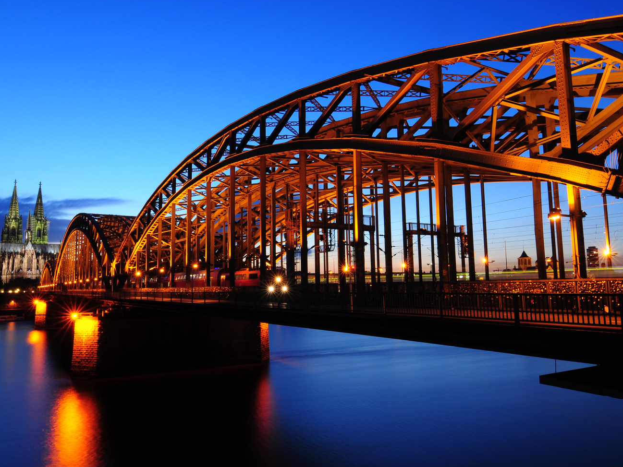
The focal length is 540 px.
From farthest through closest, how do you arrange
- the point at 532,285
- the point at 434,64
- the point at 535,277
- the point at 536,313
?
the point at 535,277 > the point at 434,64 > the point at 532,285 > the point at 536,313

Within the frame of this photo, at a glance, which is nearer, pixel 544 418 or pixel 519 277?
pixel 544 418

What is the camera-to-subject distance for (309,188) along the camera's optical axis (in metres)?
52.2

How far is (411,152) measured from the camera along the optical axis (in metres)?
22.8

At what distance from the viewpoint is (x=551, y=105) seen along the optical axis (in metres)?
27.0

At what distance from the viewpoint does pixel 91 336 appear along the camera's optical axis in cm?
4417

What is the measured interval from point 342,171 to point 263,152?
13.6m

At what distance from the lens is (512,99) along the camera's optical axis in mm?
27959

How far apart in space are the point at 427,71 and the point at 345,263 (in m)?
13.2

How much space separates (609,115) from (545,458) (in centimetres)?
1630

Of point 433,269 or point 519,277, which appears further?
point 519,277

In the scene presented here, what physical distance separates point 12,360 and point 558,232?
185 feet

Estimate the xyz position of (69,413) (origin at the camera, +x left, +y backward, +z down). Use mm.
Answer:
(15507, -34865, 11521)

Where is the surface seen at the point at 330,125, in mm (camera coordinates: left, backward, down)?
(-1190, -34488, -6866)

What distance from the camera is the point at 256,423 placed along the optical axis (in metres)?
32.5

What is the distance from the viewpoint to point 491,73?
22.9 m

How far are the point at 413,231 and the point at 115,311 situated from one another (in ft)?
89.1

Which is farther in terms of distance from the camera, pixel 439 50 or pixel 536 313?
pixel 439 50

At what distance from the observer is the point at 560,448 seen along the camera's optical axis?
2642 centimetres

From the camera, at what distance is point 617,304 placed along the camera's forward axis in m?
13.2

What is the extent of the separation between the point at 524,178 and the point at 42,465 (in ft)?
112

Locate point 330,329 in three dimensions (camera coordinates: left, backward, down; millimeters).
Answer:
(-635, -17971, 3198)

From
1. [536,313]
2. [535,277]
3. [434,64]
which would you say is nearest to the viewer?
[536,313]
